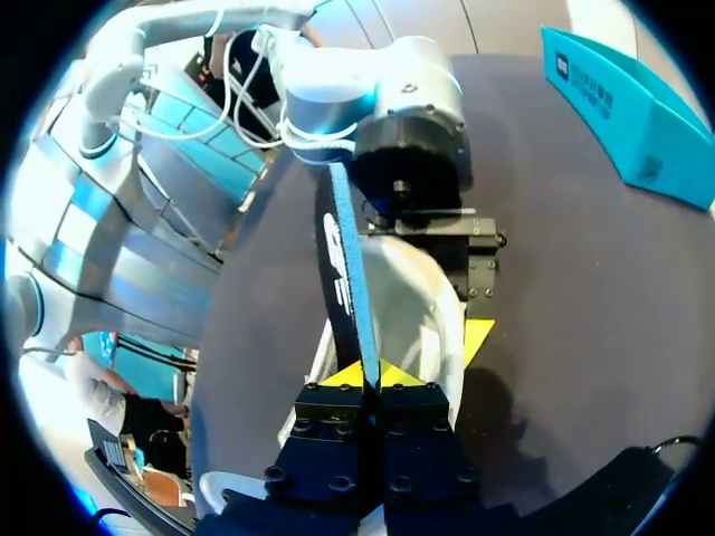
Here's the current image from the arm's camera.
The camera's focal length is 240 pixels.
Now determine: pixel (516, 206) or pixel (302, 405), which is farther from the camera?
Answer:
pixel (516, 206)
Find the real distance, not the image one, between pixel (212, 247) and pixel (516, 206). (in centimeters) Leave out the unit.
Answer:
235.5
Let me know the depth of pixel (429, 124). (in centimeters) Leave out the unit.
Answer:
11.3
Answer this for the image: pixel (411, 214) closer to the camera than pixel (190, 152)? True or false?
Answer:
true
